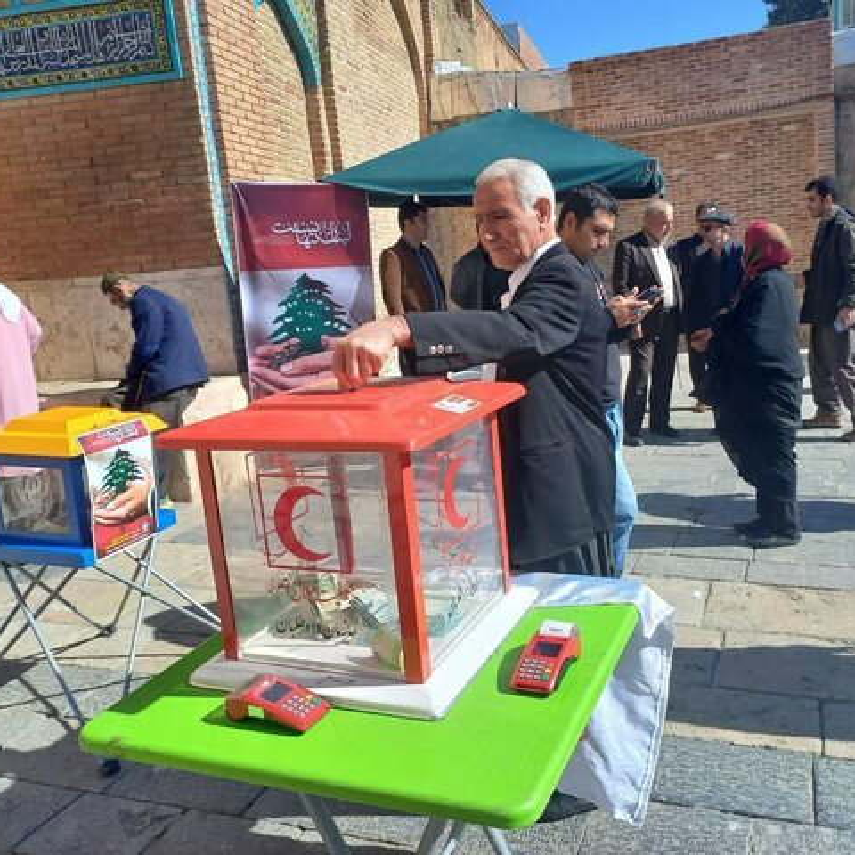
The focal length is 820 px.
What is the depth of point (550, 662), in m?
1.585
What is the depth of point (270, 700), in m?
1.471
